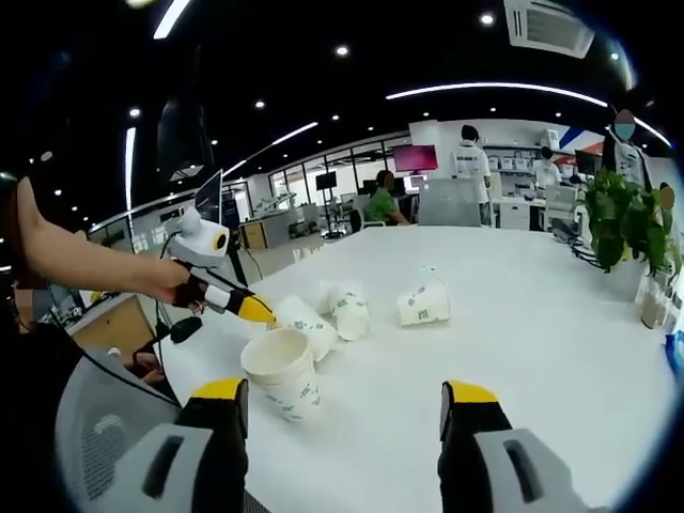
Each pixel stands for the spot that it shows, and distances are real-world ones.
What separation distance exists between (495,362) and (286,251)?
169.81 inches

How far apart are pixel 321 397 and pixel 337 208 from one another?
16.337ft

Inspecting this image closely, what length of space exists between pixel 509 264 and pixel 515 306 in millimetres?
236

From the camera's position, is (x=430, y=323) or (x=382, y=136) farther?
(x=382, y=136)

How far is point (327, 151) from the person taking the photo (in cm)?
513.9

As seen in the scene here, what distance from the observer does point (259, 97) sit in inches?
97.26

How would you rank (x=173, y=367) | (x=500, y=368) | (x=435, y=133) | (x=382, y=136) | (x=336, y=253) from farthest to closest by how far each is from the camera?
(x=382, y=136)
(x=435, y=133)
(x=336, y=253)
(x=173, y=367)
(x=500, y=368)

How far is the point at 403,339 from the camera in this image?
339mm

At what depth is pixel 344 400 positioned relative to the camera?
0.247 m

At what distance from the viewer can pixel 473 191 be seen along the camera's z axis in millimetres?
1297

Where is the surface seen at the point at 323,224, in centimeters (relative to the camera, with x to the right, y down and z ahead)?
(-48.0, -119.1, 525.9)

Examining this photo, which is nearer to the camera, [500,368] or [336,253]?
[500,368]

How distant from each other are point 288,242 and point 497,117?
18.718 feet

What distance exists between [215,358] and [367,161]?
18.261 feet

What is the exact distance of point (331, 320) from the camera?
43.0 centimetres

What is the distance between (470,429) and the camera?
2.30 inches

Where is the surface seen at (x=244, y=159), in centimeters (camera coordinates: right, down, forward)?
(-248.4, -288.7, 470.8)

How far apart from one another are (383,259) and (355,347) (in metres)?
0.427

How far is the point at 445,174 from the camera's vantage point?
406.8 cm

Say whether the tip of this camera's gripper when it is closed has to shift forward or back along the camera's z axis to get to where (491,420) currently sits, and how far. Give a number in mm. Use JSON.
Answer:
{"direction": "back", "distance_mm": 69}

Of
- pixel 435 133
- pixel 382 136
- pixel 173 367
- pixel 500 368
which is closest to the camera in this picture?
pixel 500 368

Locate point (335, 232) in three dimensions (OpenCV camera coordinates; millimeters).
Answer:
(-185, -932, 4879)

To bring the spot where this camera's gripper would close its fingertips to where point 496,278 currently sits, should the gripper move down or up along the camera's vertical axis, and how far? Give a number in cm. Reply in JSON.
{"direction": "up", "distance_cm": 4.7}

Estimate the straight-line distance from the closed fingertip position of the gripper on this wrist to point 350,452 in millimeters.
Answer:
134

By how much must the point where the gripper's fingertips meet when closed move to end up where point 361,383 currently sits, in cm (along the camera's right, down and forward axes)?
(1.2, 8.6, 14.2)

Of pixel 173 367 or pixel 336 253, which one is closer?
pixel 173 367

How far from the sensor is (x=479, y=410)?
68 mm
